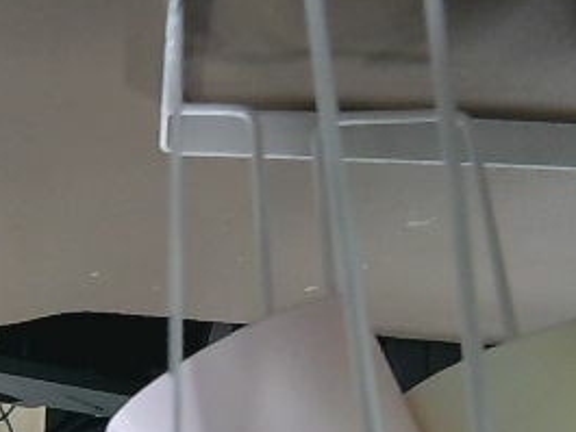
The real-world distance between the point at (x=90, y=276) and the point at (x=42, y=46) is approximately 215 millimeters.
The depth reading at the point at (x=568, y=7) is 262 millimeters.
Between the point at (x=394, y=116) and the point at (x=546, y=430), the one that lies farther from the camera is the point at (x=394, y=116).
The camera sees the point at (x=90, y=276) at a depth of 473 millimeters.
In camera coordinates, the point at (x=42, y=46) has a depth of 273 millimeters.
